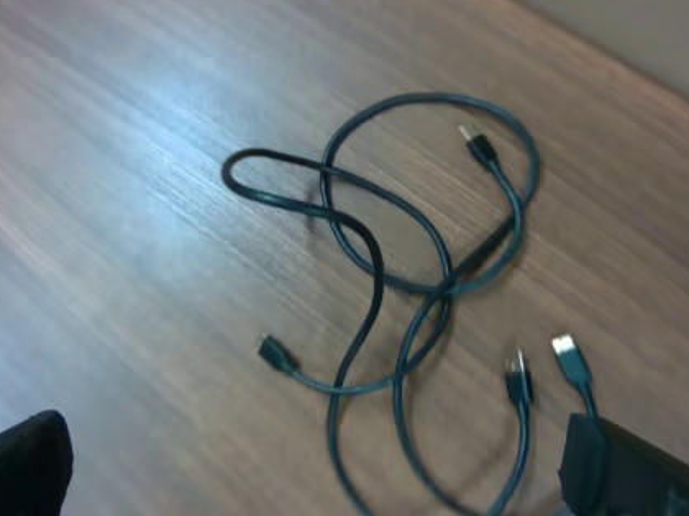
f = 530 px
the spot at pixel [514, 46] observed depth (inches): 15.4
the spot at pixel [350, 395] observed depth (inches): 13.9
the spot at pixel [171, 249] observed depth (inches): 15.1
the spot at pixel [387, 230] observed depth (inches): 14.7
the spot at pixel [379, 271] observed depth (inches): 14.3
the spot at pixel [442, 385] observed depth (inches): 13.8
